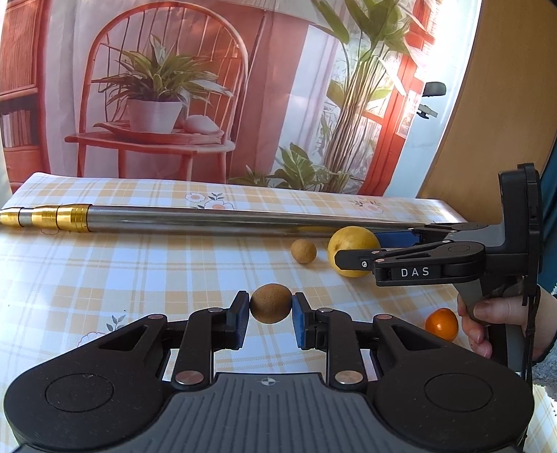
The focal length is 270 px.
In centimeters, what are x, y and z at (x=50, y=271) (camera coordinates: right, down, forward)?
(-21.5, 4.2, 18.7)

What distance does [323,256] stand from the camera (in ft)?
1.02

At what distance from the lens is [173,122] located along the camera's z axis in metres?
0.60

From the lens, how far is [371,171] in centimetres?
78.0

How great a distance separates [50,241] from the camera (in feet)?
0.70

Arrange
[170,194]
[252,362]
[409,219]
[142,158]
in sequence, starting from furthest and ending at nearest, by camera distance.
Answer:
[142,158] → [409,219] → [170,194] → [252,362]

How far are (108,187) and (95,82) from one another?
0.38 metres

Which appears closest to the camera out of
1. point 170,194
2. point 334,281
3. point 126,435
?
point 126,435

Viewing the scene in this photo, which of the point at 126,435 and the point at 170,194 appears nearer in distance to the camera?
the point at 126,435

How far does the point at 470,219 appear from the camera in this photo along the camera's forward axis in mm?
622

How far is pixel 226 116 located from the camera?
62.4cm

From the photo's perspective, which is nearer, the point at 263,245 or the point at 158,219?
the point at 158,219

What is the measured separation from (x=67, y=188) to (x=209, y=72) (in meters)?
0.41

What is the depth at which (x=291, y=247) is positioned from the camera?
0.29 m

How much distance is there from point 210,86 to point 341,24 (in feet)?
1.19

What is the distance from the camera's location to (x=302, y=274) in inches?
10.93

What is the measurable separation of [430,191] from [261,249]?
601 millimetres

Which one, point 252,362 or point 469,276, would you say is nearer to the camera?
point 469,276

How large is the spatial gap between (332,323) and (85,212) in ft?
0.87

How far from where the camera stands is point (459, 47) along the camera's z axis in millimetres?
568

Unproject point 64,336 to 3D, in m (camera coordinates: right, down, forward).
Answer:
(-0.164, 0.084, 0.146)

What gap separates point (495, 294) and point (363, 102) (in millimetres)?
634

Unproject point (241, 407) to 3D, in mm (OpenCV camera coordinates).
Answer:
(-8, 39, 49)
